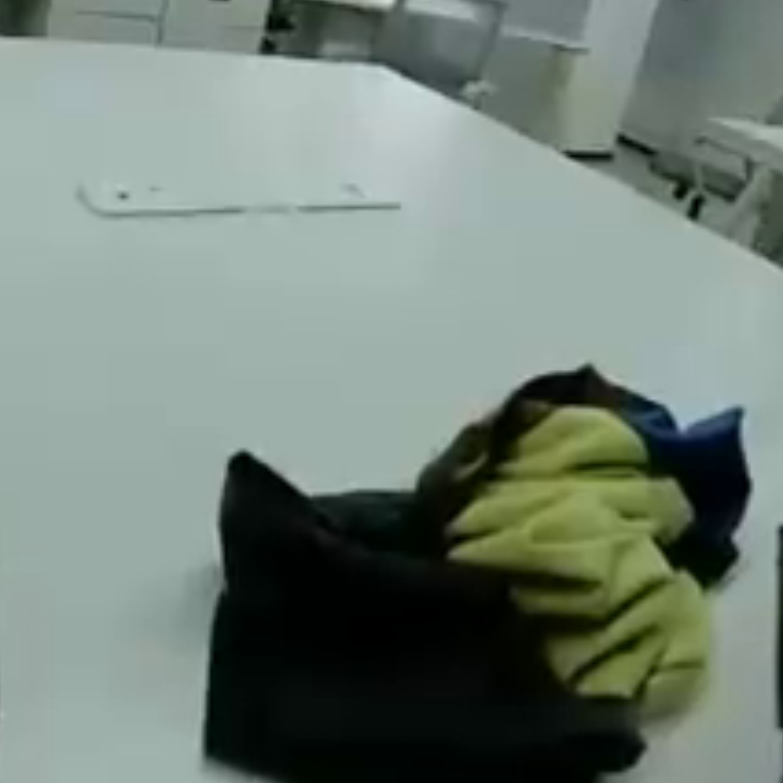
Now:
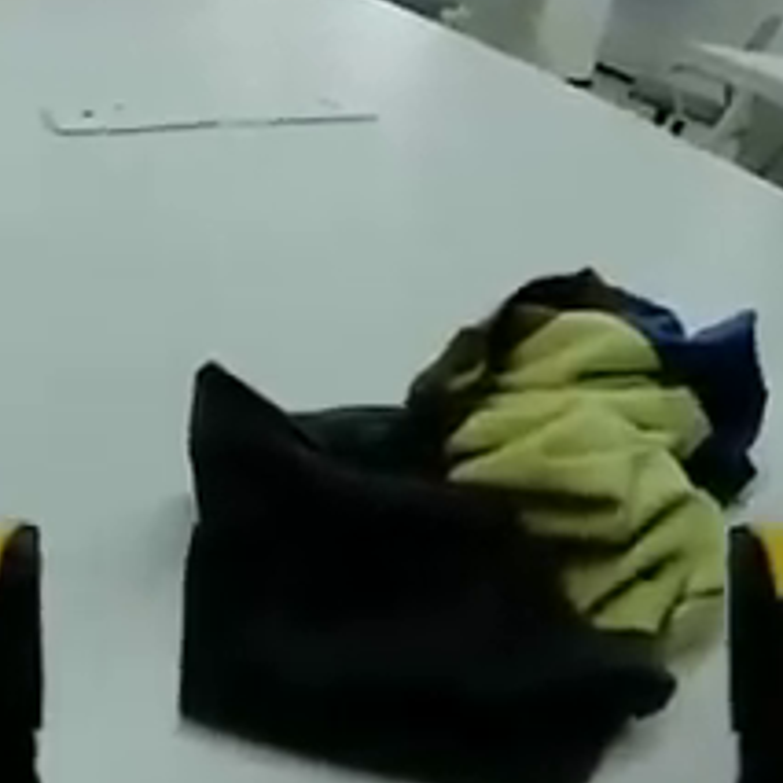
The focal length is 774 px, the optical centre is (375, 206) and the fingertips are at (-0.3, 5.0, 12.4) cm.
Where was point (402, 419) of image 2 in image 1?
[410, 504]
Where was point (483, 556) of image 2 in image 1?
[477, 628]
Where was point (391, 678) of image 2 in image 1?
[392, 730]
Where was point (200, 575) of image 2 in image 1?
[225, 636]
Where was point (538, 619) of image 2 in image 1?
[525, 684]
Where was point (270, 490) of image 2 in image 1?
[290, 565]
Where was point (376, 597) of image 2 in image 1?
[381, 660]
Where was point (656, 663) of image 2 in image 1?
[629, 727]
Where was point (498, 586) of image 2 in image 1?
[489, 654]
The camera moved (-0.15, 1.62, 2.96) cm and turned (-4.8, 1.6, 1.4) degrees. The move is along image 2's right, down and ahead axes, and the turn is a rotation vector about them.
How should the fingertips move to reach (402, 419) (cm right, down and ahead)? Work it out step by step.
In image 1: (410, 504)
Lens distortion: too large to triangulate
Depth: about 25.6 cm
Right of the camera: about 0.9 cm
Down from the camera: about 7.2 cm
Offset = (right, down, depth) - fingertips = (0.9, 7.2, 25.6) - (-0.3, 5.0, 12.4) = (1.2, 2.2, 13.2) cm
Would the fingertips close on that exact spot? no
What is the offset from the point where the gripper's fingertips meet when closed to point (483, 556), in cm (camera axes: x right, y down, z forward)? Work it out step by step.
In image 1: (477, 628)
Lens distortion: too large to triangulate
Depth: about 22.0 cm
Right of the camera: about 3.3 cm
Down from the camera: about 10.8 cm
Offset = (right, down, depth) - fingertips = (3.3, 10.8, 22.0) - (-0.3, 5.0, 12.4) = (3.6, 5.8, 9.6) cm
Would the fingertips close on that exact spot? no
